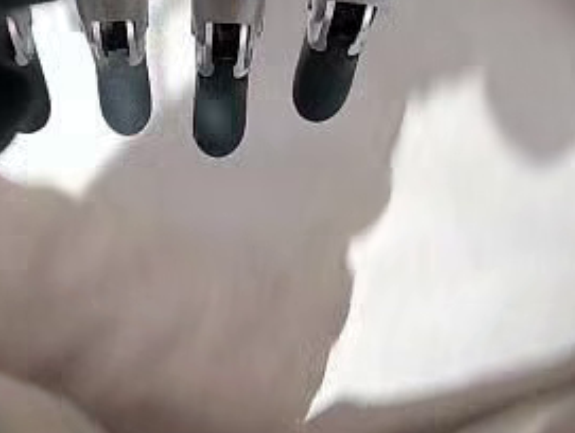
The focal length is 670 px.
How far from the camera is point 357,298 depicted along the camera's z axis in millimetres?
377

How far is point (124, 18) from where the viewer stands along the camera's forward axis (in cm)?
16.1

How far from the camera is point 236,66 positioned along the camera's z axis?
182 mm

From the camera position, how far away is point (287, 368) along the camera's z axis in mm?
356

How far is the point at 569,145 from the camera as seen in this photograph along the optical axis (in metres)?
0.42

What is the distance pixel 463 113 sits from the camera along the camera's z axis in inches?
15.73

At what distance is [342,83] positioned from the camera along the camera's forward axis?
188mm
